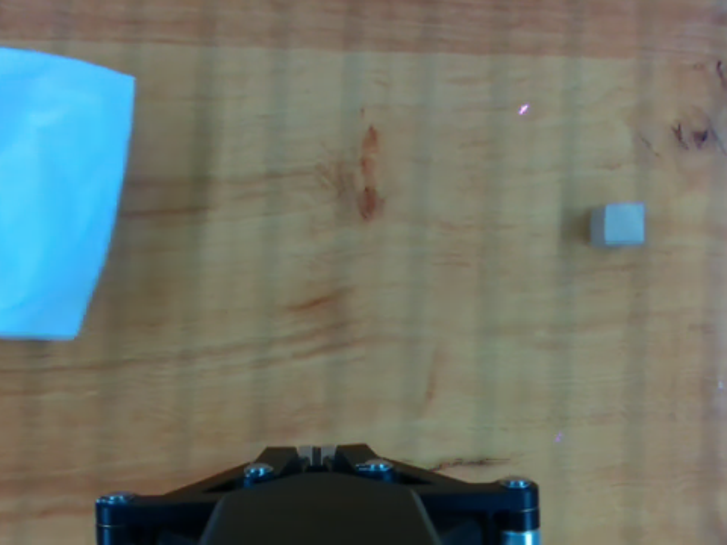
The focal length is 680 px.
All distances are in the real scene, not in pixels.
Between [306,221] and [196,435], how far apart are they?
12.8cm

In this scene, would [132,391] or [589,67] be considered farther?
[589,67]

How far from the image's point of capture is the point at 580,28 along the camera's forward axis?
386 millimetres

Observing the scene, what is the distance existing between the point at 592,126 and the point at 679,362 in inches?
5.31

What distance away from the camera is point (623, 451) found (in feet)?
1.217

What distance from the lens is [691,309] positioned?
379mm

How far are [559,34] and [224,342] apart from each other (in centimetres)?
24.9

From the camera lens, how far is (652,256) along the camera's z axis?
380mm

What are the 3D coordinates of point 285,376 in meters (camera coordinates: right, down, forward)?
(-0.042, 0.055, 0.363)

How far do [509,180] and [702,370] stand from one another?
14.3 cm

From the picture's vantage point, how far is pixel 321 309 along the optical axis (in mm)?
367

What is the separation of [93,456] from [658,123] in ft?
1.155

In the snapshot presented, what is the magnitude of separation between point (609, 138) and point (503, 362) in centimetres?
13.5

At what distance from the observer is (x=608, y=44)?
0.387 meters

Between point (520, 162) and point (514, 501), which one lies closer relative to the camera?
point (514, 501)

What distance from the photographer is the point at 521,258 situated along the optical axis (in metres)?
0.375

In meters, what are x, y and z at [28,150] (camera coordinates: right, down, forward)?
(-0.156, -0.057, 0.312)

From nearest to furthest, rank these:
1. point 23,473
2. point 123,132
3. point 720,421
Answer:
point 123,132 → point 23,473 → point 720,421

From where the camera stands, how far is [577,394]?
37.2 centimetres

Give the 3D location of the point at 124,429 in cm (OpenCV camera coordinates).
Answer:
(-12.6, 8.3, 35.5)

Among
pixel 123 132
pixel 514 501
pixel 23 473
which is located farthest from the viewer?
pixel 23 473

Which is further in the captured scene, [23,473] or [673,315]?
[673,315]

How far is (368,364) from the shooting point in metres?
0.366
